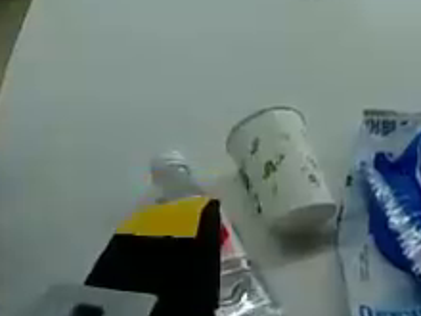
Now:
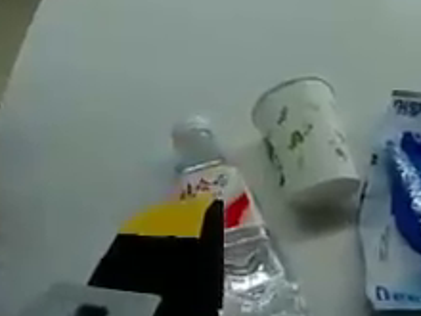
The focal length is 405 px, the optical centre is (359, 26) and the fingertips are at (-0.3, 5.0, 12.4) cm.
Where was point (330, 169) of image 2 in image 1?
[304, 196]
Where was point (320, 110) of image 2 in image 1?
[291, 138]
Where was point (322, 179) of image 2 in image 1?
[297, 206]
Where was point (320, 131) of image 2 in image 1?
[292, 159]
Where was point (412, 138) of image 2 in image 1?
[385, 158]
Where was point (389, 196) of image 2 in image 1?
[366, 216]
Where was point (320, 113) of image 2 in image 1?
[291, 142]
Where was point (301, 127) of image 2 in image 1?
[273, 157]
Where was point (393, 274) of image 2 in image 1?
[375, 293]
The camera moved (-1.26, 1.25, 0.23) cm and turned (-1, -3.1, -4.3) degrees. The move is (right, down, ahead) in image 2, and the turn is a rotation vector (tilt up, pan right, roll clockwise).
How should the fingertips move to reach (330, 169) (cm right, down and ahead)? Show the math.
Same point in image 1: (304, 196)
Lens distortion: too large to triangulate
Depth by eye: about 24.8 cm
Right of the camera: about -1.9 cm
Down from the camera: about 9.2 cm
From the fingertips = (right, down, depth) - fingertips = (-1.9, 9.2, 24.8) - (-0.3, 5.0, 12.4) = (-1.6, 4.2, 12.4) cm
If I closed now, would that point be between the fingertips? no
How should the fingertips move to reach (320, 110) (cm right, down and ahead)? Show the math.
Same point in image 1: (291, 138)
Lens distortion: too large to triangulate
Depth by eye: about 27.5 cm
Right of the camera = (x - centre x) * depth / focal length = (320 - 359) * 27.5 / 405 = -2.6 cm
Down from the camera = (y - centre y) * depth / focal length = (110 - 26) * 27.5 / 405 = 5.7 cm
From the fingertips = (right, down, depth) - fingertips = (-2.6, 5.7, 27.5) - (-0.3, 5.0, 12.4) = (-2.3, 0.7, 15.1) cm
If I closed now, would that point be between the fingertips? no
